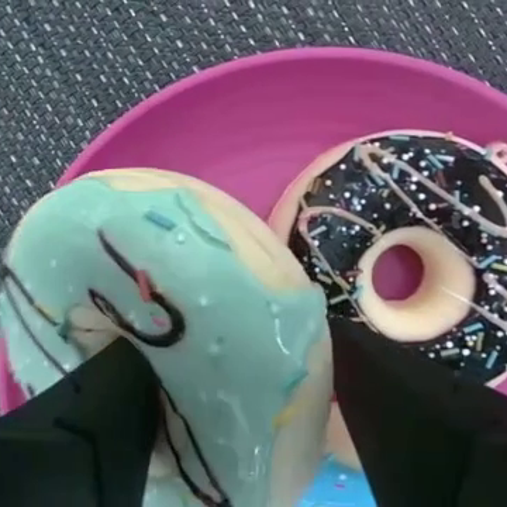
Robot, how far forward along the approach axis is the pink plate at (216,127) from your fingertips, in m?
Around 0.053 m

What's the distance from my viewpoint to the chocolate donut at (427,276), in m?
Around 0.129 m

How far apart are the fingertips and the pale green donut at (172,338), in m?
Around 0.032 m

